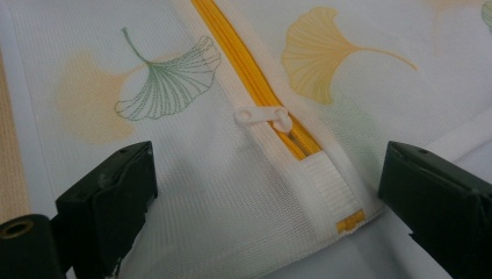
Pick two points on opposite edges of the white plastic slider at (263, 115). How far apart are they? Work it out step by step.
Actual span ≈ 2.5 cm
Endpoints: (236, 110), (292, 122)
Apparent span = √((292 − 236)² + (122 − 110)²) = 57 px
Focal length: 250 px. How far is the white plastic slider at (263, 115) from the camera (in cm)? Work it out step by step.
Depth = focal length × actual span ÷ apparent span = 250 × 2.5 ÷ 57 = 11.0 cm
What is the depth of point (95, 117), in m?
0.114
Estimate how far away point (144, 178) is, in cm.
7.9
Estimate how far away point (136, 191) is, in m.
0.074
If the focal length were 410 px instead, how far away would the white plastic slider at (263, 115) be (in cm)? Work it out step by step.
Depth = focal length × actual span ÷ apparent span = 410 × 2.5 ÷ 57 = 18.0 cm
